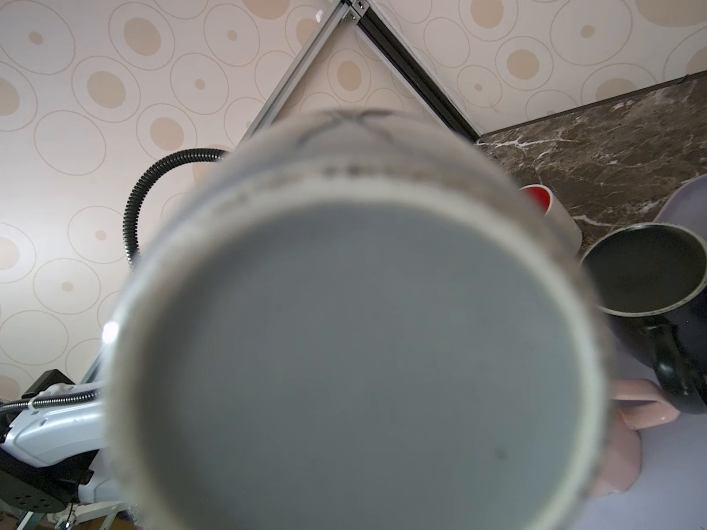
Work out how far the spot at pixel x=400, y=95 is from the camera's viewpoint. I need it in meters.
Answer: approx. 0.72 meters
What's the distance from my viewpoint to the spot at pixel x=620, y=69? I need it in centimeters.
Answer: approx. 45 centimeters
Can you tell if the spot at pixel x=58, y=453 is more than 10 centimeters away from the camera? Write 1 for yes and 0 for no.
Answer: 1
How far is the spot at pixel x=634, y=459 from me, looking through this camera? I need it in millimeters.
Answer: approx. 235 millimeters
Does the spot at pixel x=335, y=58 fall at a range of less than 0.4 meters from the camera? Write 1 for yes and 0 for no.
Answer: 0
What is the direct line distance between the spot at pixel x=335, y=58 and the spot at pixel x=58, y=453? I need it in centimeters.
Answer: approx. 74 centimeters
